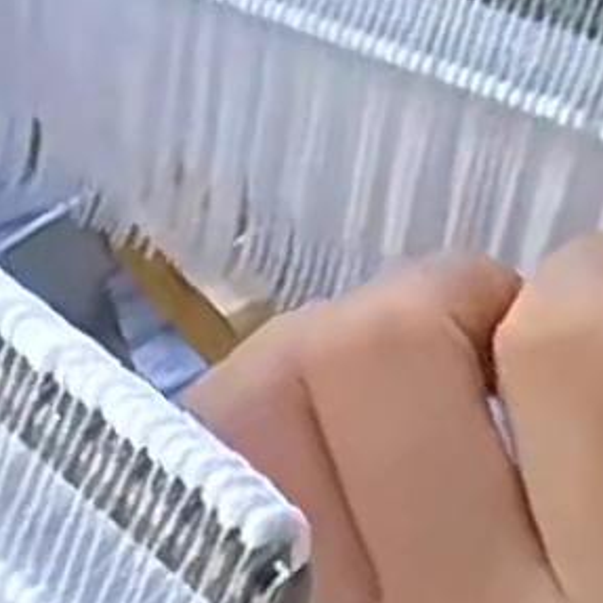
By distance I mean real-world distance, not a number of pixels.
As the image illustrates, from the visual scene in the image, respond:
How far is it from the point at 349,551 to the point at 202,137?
0.087m

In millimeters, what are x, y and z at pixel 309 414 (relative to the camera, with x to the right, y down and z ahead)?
(1, 14, 178)

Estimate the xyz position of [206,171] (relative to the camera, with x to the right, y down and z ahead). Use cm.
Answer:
(-1.6, -2.2, 24.3)

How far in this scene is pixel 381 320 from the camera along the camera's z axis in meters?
0.170

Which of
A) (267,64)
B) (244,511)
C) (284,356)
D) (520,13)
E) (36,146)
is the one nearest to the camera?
(244,511)

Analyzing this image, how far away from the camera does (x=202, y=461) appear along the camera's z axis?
121 mm

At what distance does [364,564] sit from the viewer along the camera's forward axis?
177 mm

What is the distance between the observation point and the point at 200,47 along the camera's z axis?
9.14 inches

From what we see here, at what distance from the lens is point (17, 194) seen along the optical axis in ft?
0.870

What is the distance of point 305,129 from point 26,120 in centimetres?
5.7

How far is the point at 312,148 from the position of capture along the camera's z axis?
231 mm

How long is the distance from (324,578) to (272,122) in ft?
0.270

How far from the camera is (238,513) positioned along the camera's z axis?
0.118 meters

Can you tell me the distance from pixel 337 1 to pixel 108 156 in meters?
0.062

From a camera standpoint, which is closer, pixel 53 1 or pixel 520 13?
pixel 520 13

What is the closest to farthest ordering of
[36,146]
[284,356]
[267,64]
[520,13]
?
[284,356]
[520,13]
[267,64]
[36,146]

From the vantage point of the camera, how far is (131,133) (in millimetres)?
248

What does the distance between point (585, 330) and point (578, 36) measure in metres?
0.047

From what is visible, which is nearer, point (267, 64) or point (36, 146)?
point (267, 64)

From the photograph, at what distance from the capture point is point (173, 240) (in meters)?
0.254

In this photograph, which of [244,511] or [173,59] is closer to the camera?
[244,511]

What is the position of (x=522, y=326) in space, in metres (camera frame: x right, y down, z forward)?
(0.026, 0.003, 0.174)
